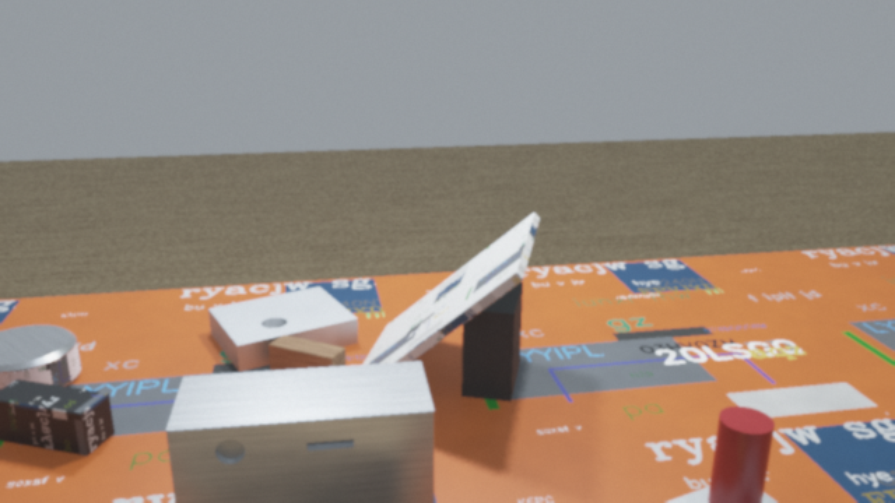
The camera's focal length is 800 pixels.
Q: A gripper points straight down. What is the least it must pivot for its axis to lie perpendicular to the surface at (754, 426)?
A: about 1 degree
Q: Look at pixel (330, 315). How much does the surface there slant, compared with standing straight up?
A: about 90 degrees
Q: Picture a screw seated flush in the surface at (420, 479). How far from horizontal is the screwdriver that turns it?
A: about 0 degrees
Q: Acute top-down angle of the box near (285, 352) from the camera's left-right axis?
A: about 24 degrees
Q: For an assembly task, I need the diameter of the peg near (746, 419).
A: about 3 centimetres
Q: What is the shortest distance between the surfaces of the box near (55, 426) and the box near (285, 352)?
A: about 14 centimetres
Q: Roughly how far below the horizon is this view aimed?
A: about 19 degrees
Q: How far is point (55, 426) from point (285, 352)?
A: about 18 centimetres
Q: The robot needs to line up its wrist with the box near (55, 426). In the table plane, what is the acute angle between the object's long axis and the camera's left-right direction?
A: about 15 degrees
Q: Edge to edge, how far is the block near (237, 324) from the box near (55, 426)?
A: about 12 centimetres
